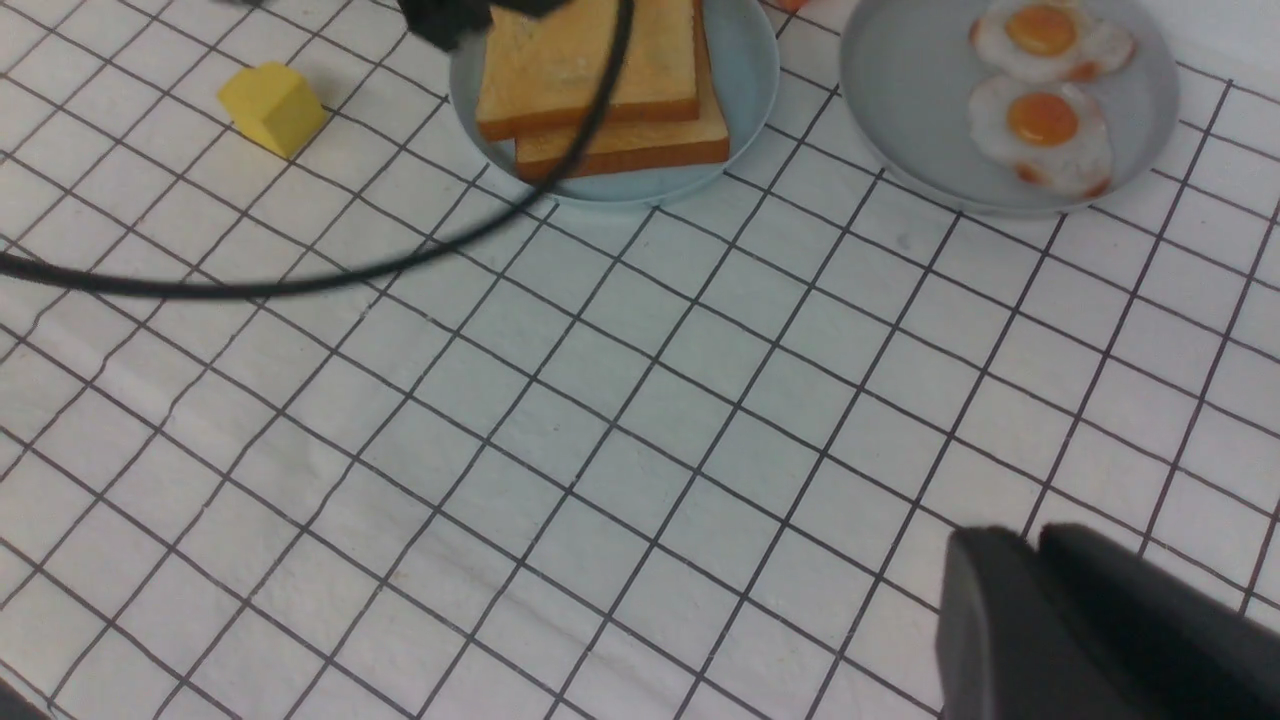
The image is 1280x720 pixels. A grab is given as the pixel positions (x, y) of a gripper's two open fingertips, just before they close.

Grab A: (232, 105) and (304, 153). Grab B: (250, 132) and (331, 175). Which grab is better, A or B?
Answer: A

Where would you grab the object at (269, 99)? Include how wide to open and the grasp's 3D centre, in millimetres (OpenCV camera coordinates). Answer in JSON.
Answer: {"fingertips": [[202, 129], [358, 109]], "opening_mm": 88, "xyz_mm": [-217, -147, 521]}

